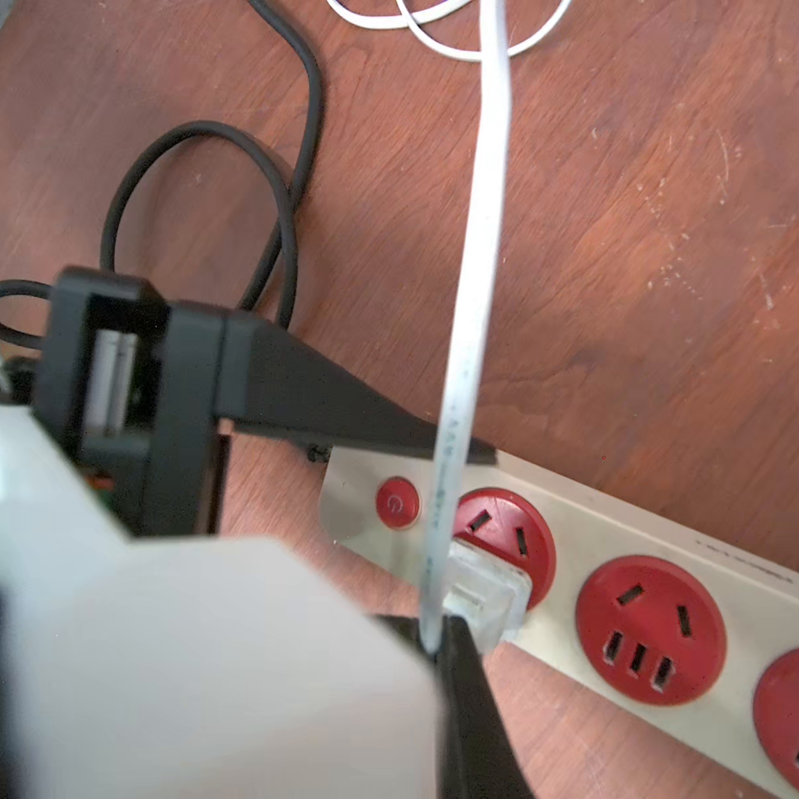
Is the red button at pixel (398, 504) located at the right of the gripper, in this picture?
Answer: no
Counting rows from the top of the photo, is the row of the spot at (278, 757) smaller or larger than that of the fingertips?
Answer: Larger.
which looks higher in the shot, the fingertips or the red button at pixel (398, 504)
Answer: The red button at pixel (398, 504).
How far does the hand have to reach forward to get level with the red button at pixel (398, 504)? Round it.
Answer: Approximately 0.05 meters.
